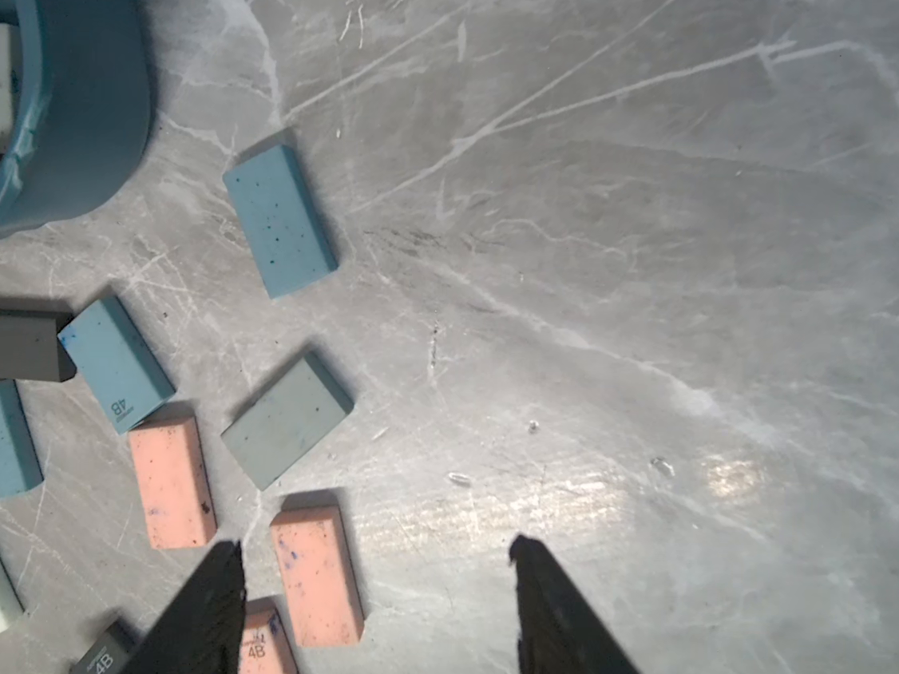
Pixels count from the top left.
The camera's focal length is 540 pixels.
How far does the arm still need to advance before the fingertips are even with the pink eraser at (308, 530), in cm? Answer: 6.9 cm
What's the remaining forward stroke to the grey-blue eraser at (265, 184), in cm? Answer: 11.4 cm
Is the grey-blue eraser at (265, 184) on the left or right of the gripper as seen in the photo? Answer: Left
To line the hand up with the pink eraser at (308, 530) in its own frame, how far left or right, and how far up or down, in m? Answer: Left by 0.026 m / down by 0.077 m
